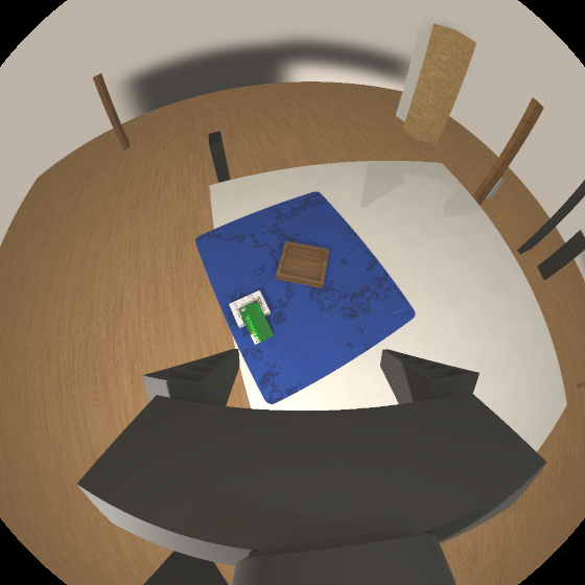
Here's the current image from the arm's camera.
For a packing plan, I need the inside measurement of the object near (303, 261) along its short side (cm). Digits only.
7.7

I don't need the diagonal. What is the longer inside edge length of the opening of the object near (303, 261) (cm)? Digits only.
8.6

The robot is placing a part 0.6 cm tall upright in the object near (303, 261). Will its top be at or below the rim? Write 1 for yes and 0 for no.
1

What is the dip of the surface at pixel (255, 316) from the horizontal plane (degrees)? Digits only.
19

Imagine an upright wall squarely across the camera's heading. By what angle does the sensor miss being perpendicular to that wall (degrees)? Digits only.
25

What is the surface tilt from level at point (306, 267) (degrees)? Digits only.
0

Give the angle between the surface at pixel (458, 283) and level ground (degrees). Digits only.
0

